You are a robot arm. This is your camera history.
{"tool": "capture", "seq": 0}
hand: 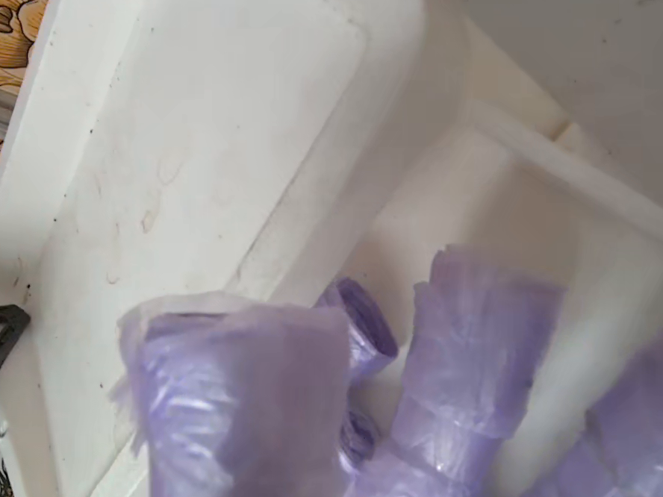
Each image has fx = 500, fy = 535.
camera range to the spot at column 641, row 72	34.3 cm
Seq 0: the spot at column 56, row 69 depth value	23.9 cm
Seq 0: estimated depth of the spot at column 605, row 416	14.6 cm
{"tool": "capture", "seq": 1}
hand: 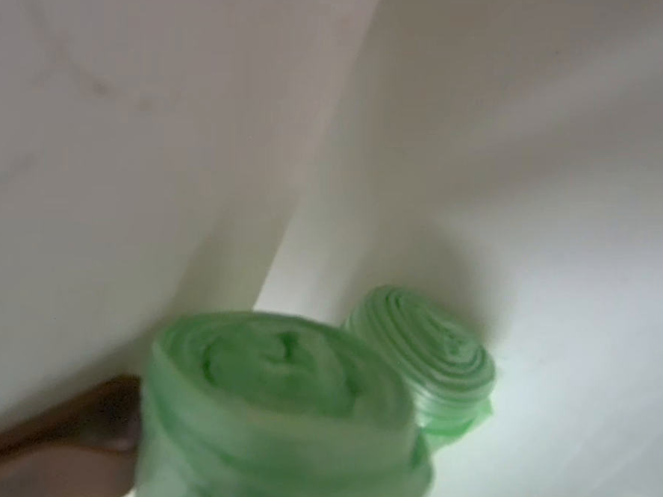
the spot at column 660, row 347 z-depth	12.5 cm
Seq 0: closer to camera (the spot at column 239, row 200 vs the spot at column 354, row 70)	The spot at column 354, row 70
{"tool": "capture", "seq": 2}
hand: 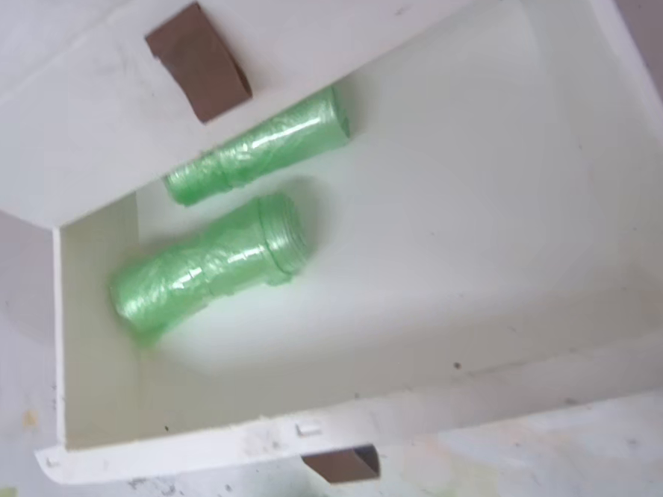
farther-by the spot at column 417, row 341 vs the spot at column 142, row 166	3.2 cm
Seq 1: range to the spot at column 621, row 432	13.6 cm
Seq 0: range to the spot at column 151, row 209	20.7 cm
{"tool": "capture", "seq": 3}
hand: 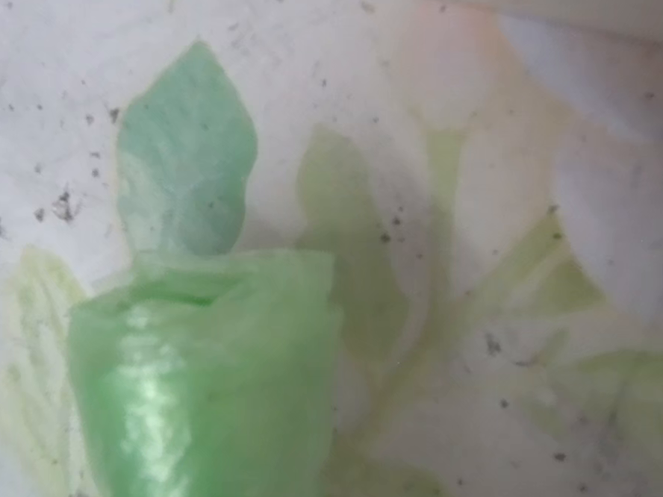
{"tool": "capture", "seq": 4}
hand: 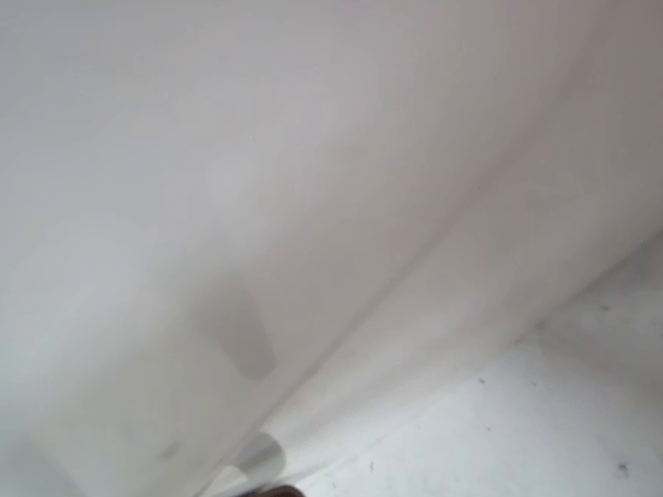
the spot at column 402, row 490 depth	14.4 cm
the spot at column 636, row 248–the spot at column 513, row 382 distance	3.5 cm
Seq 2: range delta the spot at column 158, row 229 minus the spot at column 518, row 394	13.1 cm
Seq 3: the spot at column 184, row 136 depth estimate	10.1 cm
